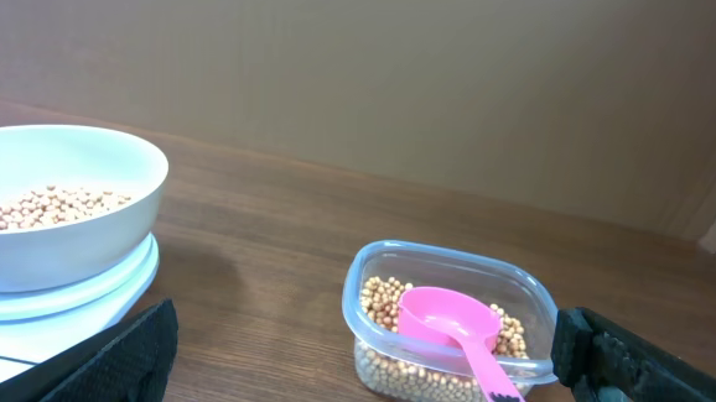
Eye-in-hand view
Taking x to grow rightward, would the offset dx = x_object - x_centre for the bowl at (x=36, y=156) be positive or negative? Answer: negative
If grasping right here misses the pink scoop at (x=444, y=317), should the retry be further to the right or left in the camera view? Answer: right
Suppose a camera move to centre the bowl at (x=36, y=156) is too small. Which side of centre will the bowl at (x=36, y=156) still be on, left or right? Answer: left
